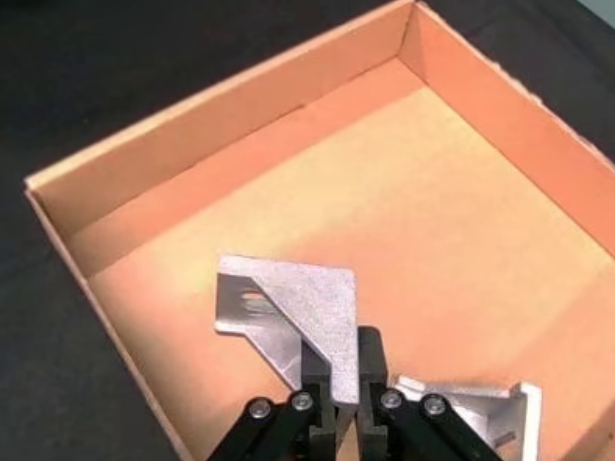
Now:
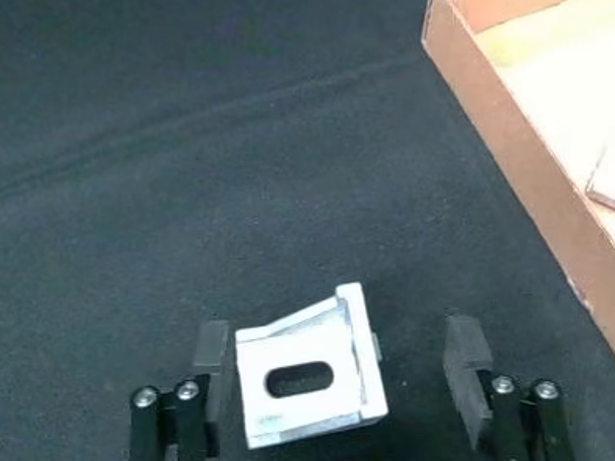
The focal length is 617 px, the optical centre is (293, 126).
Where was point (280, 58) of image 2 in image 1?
out of view
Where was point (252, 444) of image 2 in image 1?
out of view
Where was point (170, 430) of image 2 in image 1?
out of view
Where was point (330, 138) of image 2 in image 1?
out of view
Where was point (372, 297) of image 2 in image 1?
out of view
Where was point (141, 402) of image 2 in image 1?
out of view
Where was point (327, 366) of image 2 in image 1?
out of view
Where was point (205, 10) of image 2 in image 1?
out of view
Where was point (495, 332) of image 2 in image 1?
out of view
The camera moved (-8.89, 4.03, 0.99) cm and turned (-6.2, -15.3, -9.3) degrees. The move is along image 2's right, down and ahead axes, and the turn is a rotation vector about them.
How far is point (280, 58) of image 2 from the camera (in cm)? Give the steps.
Match in image 1: out of view, so can't triangulate
Depth by eye ≈ 26.4 cm
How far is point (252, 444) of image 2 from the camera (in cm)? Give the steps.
Match in image 1: out of view, so can't triangulate
Depth by eye ≈ 18.2 cm
